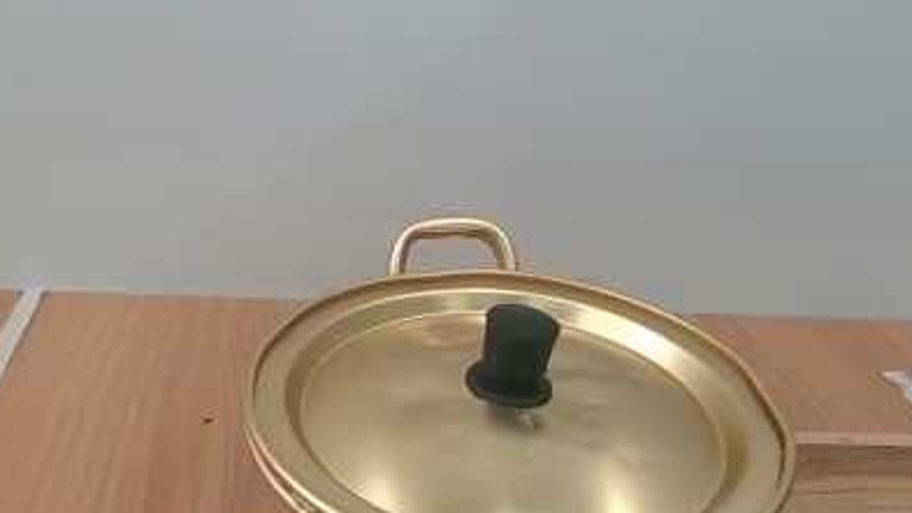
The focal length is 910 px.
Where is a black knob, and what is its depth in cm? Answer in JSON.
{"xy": [511, 379], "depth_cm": 27.6}
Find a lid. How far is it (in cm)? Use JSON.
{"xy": [469, 421], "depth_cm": 27.0}
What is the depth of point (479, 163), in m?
0.46
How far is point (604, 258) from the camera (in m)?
0.49
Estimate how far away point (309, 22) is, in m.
0.42
